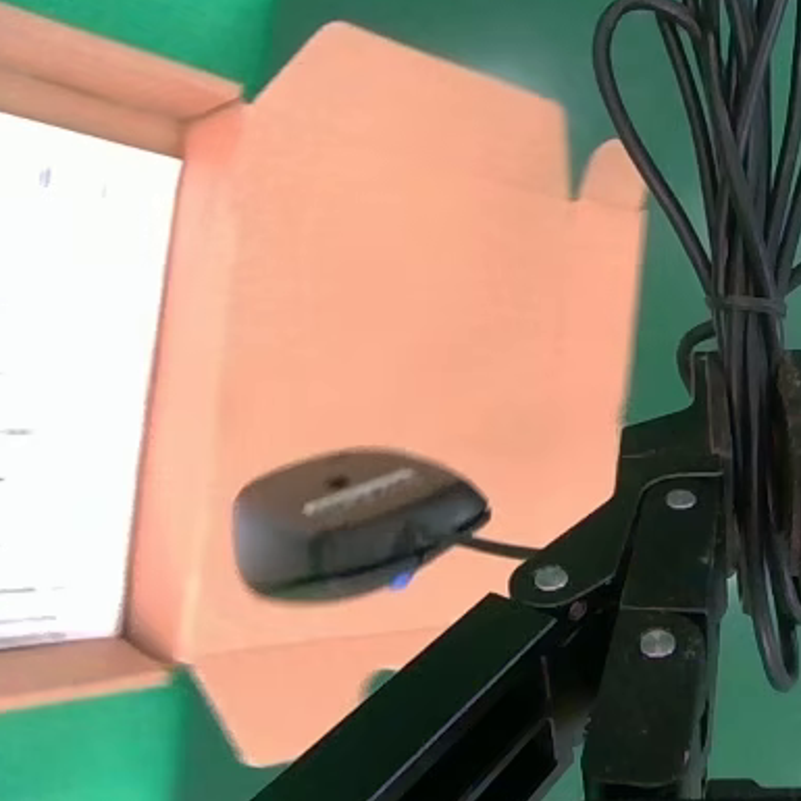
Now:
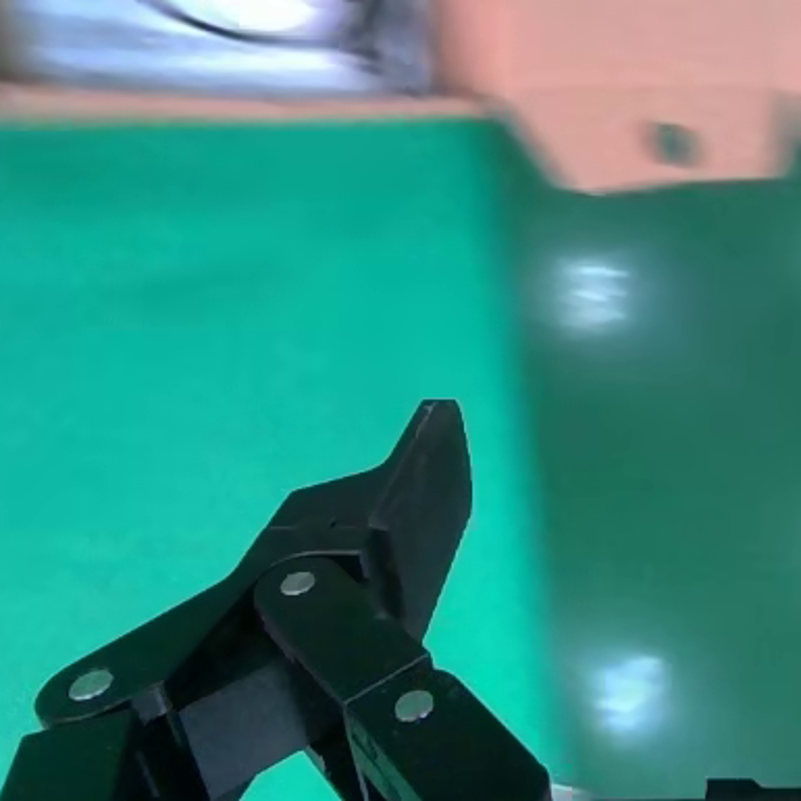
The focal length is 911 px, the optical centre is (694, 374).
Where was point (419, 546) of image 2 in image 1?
on the gripper
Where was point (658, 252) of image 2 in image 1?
hidden
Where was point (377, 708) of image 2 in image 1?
on the gripper
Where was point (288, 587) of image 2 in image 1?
on the gripper
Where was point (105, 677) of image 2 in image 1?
on the gripper
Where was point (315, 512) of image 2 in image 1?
on the gripper
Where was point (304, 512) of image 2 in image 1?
on the gripper
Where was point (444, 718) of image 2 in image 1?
on the gripper
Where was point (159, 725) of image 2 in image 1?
on the gripper
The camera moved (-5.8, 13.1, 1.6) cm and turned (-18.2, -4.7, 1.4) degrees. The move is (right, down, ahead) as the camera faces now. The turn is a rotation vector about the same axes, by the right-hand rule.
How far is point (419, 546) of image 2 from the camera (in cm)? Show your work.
In image 1: it moves with the camera, so can't triangulate
Estimated depth ≈ 12.5 cm
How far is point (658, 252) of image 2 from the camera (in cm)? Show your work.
In image 1: hidden, so can't triangulate
Estimated depth ≈ 58.9 cm
